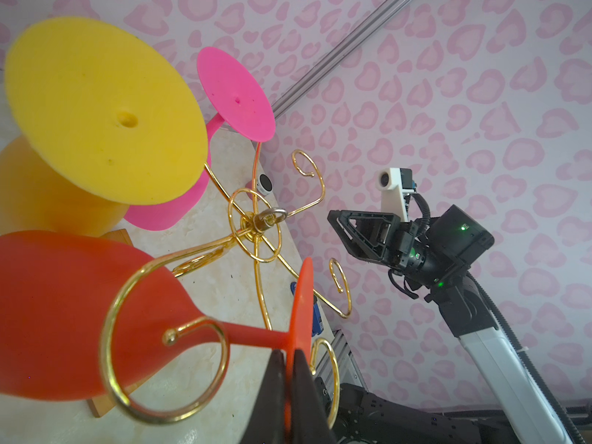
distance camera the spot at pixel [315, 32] approximately 0.632 meters
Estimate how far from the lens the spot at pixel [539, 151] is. approximately 0.590 meters
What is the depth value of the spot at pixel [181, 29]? approximately 0.463 meters
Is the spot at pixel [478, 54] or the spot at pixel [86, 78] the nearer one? the spot at pixel [86, 78]
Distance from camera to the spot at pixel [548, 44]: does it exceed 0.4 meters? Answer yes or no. yes
